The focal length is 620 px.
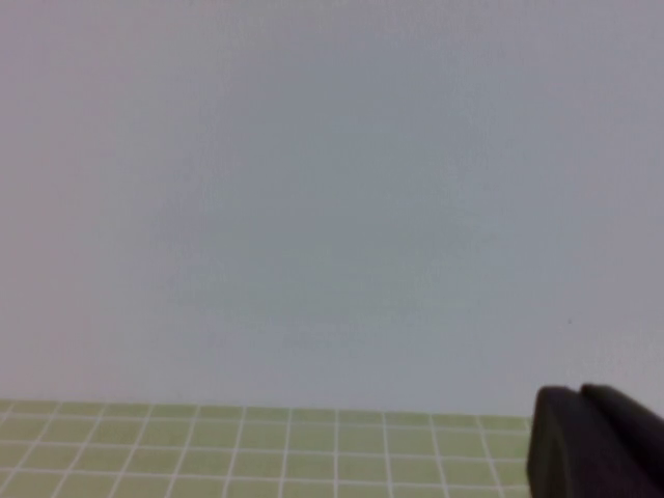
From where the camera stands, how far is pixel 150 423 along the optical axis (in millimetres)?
596

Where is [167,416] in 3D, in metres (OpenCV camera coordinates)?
(-0.152, 0.156, 0.608)

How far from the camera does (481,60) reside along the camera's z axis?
0.49 meters

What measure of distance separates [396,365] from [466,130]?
23.4 cm

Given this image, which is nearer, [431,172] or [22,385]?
[431,172]

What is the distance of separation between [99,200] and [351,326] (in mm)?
254

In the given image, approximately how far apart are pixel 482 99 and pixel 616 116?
0.354ft

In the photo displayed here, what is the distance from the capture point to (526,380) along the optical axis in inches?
23.91

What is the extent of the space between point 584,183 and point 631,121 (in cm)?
5.8

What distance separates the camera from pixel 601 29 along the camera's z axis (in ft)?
1.57

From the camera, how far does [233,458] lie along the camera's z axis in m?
0.56

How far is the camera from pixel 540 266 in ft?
1.83

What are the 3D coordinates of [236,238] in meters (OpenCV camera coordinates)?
(-0.079, -0.016, 0.557)

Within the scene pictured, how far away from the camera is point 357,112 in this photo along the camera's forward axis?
1.670ft

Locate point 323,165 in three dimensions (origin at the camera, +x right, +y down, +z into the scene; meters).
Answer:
(-0.001, -0.076, 0.527)

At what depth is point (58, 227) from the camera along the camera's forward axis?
561 mm

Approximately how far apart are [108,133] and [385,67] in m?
0.23

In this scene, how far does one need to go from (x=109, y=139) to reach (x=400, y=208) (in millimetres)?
253

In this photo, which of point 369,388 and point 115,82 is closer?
point 115,82

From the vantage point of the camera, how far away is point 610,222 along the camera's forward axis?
0.54 meters
